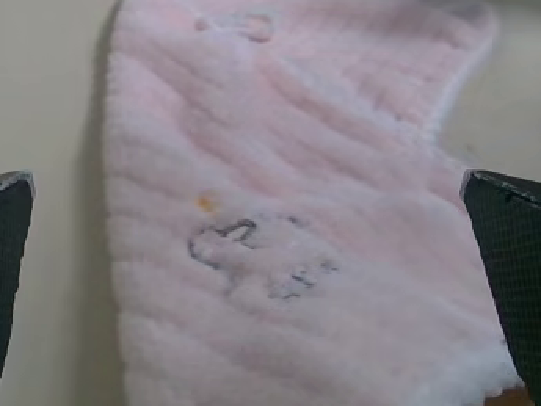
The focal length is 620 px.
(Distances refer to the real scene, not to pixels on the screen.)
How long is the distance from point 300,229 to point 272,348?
0.182 feet

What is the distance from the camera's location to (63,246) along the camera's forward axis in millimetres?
202

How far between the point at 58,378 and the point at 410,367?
9.4 centimetres

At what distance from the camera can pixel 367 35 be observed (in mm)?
370

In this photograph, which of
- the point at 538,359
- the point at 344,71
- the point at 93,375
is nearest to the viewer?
the point at 538,359

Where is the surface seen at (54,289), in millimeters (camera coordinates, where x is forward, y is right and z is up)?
(187, -66, -27)

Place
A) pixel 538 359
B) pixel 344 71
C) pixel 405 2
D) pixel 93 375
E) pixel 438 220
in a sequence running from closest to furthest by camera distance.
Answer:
pixel 538 359
pixel 93 375
pixel 438 220
pixel 344 71
pixel 405 2

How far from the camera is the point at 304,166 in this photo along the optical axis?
10.13 inches

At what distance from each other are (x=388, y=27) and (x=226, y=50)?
11.7cm

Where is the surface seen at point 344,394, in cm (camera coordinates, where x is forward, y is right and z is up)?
(16.6, 1.8, -4.8)

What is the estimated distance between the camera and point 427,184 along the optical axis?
26.0 centimetres

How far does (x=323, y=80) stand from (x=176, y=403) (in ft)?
0.651

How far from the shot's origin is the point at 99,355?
0.563ft

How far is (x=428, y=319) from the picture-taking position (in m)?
0.197

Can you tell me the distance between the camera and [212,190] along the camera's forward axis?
235mm

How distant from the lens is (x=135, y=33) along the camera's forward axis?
1.093ft

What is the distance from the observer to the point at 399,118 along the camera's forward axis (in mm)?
301

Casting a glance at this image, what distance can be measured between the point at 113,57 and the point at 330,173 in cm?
13.0

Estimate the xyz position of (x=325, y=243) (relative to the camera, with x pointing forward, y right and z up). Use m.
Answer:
(0.220, 0.018, -0.014)

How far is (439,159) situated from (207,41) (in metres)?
0.137

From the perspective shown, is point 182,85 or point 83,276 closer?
point 83,276

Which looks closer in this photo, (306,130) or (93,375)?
(93,375)

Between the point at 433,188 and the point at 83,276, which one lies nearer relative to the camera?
the point at 83,276
